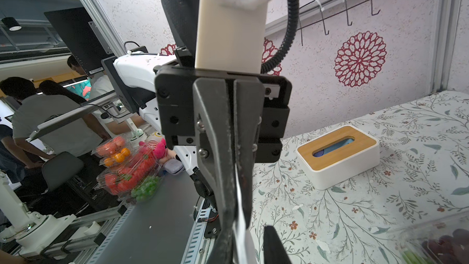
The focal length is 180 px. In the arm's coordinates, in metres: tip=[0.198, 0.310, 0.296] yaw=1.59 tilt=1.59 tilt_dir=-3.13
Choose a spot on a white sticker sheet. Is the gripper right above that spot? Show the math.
White sticker sheet: at (244, 244)
Where the gripper would land: (249, 236)
Error right in the image ≈ 0.003 m
Error up in the image ≈ -0.013 m
Image right, in the arm's axes = (cos(yaw), sin(yaw)) = (cos(1.59), sin(1.59)) = (-0.019, 1.000)
Image up, in the arm's axes = (-sin(yaw), cos(yaw)) = (-1.000, -0.019)
Move = error right · image right + error up · image up = 0.003 · (-0.019, 1.000) + (-0.013) · (-1.000, -0.019) = (0.013, 0.003) m
Goal = tip + move = (0.198, 0.310) + (0.013, 0.003) = (0.211, 0.313) m
Distance to move = √(0.013² + 0.003²) = 0.013 m
Lined up (within 0.02 m)? 0.013 < 0.02, so yes
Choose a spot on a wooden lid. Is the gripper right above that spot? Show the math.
Wooden lid: at (338, 151)
Where the gripper would land: (249, 236)
Error right in the image ≈ 0.168 m
Error up in the image ≈ 0.327 m
Image right, in the arm's axes = (cos(yaw), sin(yaw)) = (cos(1.59), sin(1.59)) = (-0.019, 1.000)
Image up, in the arm's axes = (-sin(yaw), cos(yaw)) = (-1.000, -0.019)
Move = error right · image right + error up · image up = 0.168 · (-0.019, 1.000) + 0.327 · (-1.000, -0.019) = (-0.330, 0.162) m
Goal = tip + move = (0.198, 0.310) + (-0.330, 0.162) = (-0.132, 0.472) m
Distance to move = √((-0.330)² + 0.162²) = 0.368 m
Lined up (within 0.02 m)? 0.368 ≥ 0.02, so no
